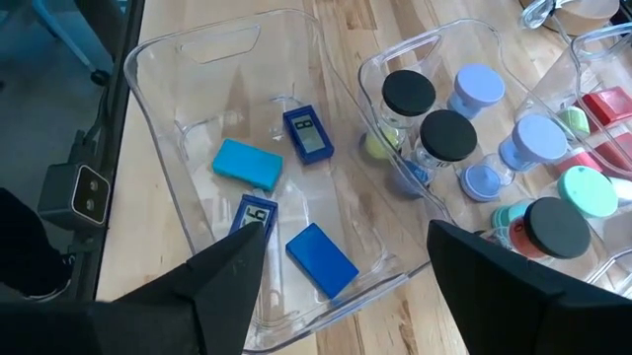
1. Forward gap along the tool axis between gripper tips and the teal cap at (585, 187)? Use a full sentence.
Measured along the approach axis, the fingertips are short of the teal cap at (585, 187) by 5.4 in.
2. Looking at the gripper, is the teal cap at (585, 187) off to its left or its right? Use a full sentence.
Measured against the claw, the teal cap at (585, 187) lies right.
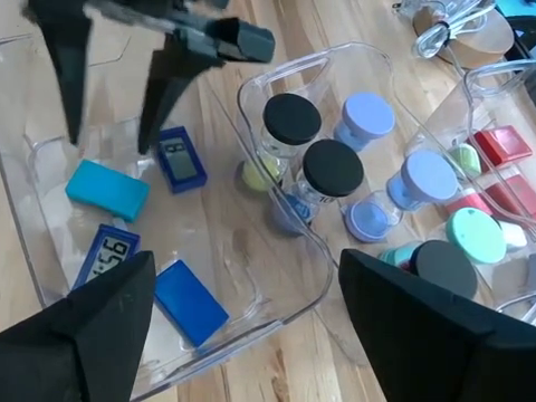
3. Forward gap along the tool axis between gripper tips and the teal cap at (475, 232)? Use a full sentence.
Measured along the approach axis, the fingertips are short of the teal cap at (475, 232) by 5.7 in.
4. Looking at the gripper, is the teal cap at (475, 232) off to its left or its right? Use a full sentence.
Measured against the claw, the teal cap at (475, 232) lies right.
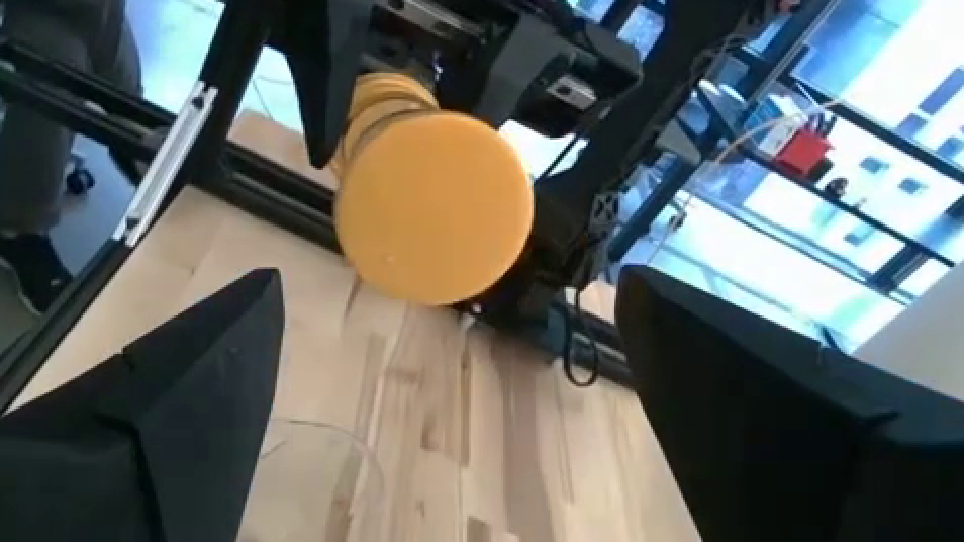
5. Forward gap along the tool axis between gripper tips and the orange-capped cylinder? Use a full sentence.
Measured along the approach axis, the fingertips are short of the orange-capped cylinder by 1.3 in.
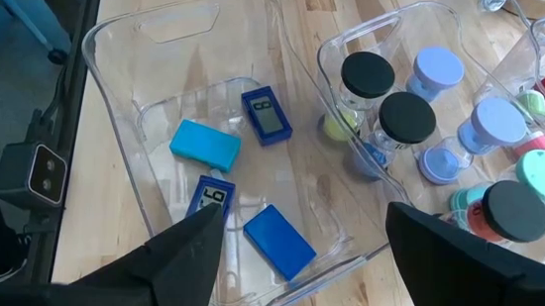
6. Forward gap along the tool axis between gripper tips and the teal cap at (544, 170)? Use a full sentence.
Measured along the approach axis, the fingertips are short of the teal cap at (544, 170) by 5.4 in.
